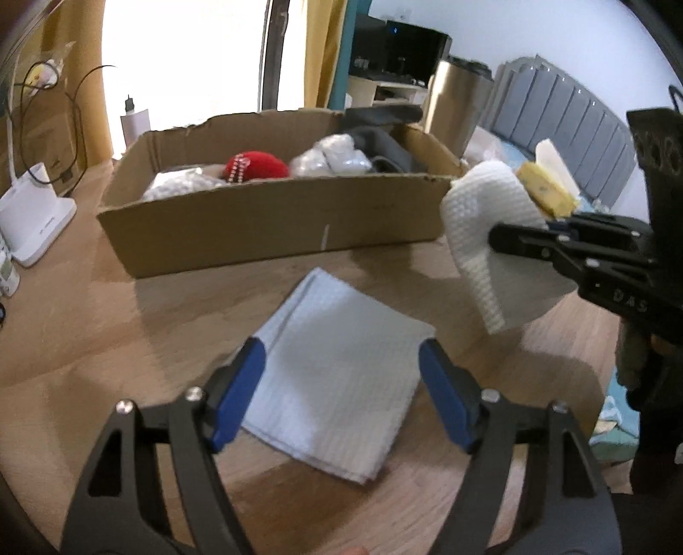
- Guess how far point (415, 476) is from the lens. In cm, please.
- I'd estimate 10.1 centimetres.
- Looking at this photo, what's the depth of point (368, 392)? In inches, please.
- Its depth is about 5.1 inches.
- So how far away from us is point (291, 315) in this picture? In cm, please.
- 15.4 centimetres from the camera.
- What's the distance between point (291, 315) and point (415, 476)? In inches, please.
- They're about 4.6 inches apart.
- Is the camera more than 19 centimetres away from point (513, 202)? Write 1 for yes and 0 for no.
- 0
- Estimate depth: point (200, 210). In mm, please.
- Estimated at 121 millimetres.
